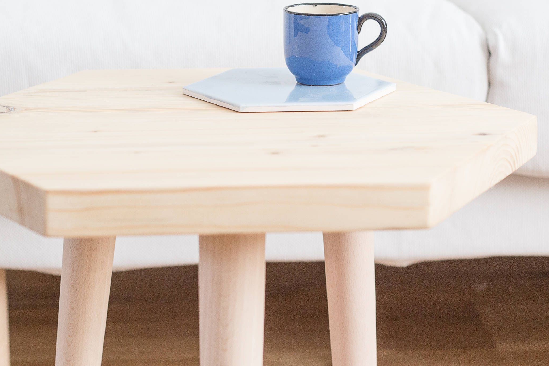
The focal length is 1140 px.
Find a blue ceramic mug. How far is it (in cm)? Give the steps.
Position in the image: (326, 41)
Edge pixels: (286, 56), (383, 20)
Apparent size = sqrt((383 - 286)^2 + (56 - 20)^2) = 103 px
True size: about 9.4 cm
Distance from the camera = focal length * true size / apparent size = 1140 * 9.4 / 103 = 104.0 cm
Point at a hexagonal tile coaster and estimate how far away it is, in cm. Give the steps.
Position in the image: (285, 92)
Edge pixels: (183, 89), (395, 89)
Apparent size = 395 - 183 = 212 px
True size: about 19.1 cm
Distance from the camera = focal length * true size / apparent size = 1140 * 19.1 / 212 = 102.7 cm
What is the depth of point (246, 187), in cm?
81.9
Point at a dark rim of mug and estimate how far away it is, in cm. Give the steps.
Position in the image: (324, 14)
Edge pixels: (283, 9), (358, 9)
Apparent size = 358 - 283 = 75 px
True size: about 7.0 cm
Distance from the camera = focal length * true size / apparent size = 1140 * 7.0 / 75 = 106.4 cm
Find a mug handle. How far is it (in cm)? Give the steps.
Position in the image: (377, 39)
Edge pixels: (356, 64), (376, 14)
Apparent size = sqrt((376 - 356)^2 + (64 - 14)^2) = 54 px
True size: about 5.1 cm
Distance from the camera = focal length * true size / apparent size = 1140 * 5.1 / 54 = 107.7 cm
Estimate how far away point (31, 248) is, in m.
1.29
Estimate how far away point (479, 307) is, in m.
1.58
